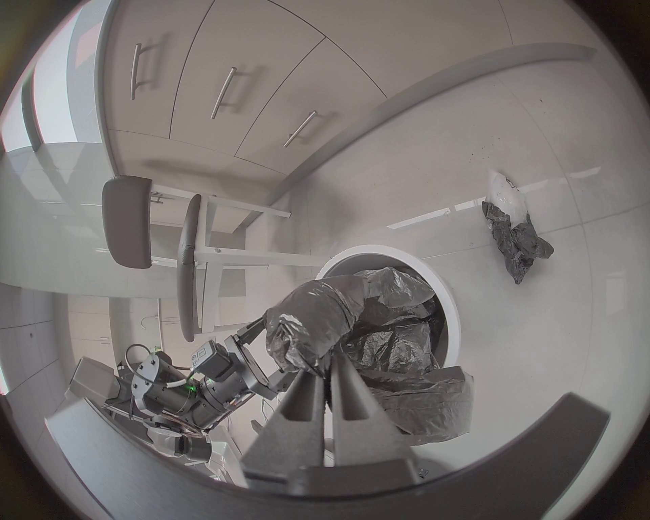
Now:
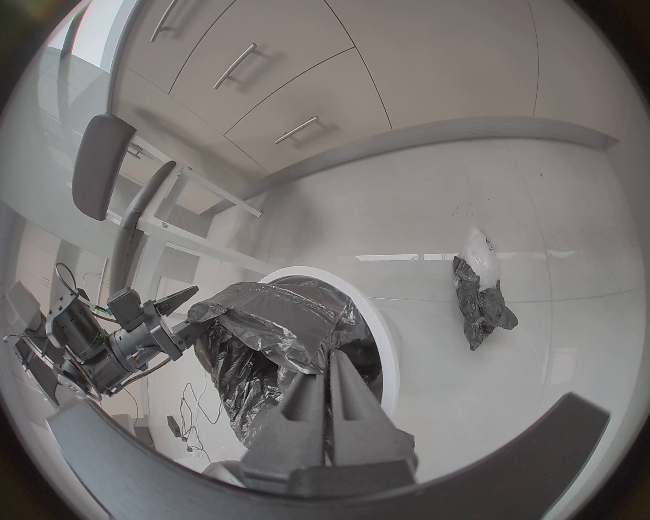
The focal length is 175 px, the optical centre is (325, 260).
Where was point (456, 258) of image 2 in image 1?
[484, 203]
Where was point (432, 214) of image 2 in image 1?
[450, 167]
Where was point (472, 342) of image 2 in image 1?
[516, 276]
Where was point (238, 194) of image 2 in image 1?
[262, 203]
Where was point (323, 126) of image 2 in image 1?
[323, 117]
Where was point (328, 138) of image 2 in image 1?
[331, 126]
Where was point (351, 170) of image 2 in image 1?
[361, 147]
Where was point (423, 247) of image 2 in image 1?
[451, 199]
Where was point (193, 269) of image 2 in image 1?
[242, 283]
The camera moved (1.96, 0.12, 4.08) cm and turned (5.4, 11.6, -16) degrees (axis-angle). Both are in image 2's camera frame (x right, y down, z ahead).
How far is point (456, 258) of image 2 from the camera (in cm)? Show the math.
In image 1: (484, 203)
Lens distortion: too large to triangulate
Depth ≈ 29.2 cm
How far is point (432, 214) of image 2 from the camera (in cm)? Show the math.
In image 1: (450, 167)
Lens distortion: too large to triangulate
Depth ≈ 37.1 cm
